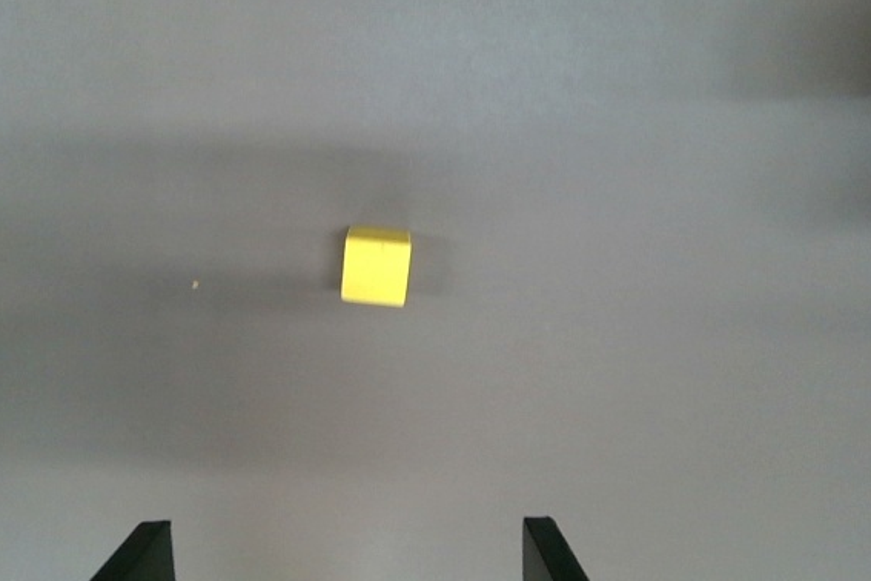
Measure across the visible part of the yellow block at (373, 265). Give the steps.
Actual span ~ 5.4 cm
Endpoints: (341, 263), (411, 269)
Span in pixels = sqrt((411 - 341)**2 + (269 - 263)**2) = 70 px
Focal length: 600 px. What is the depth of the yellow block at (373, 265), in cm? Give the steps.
Distance from the camera = focal length * actual span / span in pixels = 600 * 5.4 / 70 = 46.3 cm
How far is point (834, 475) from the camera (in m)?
0.558
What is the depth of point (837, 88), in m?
0.445
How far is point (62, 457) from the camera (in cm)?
57.2
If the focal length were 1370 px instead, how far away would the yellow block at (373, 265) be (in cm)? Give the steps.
Distance from the camera = focal length * actual span / span in pixels = 1370 * 5.4 / 70 = 105.7 cm
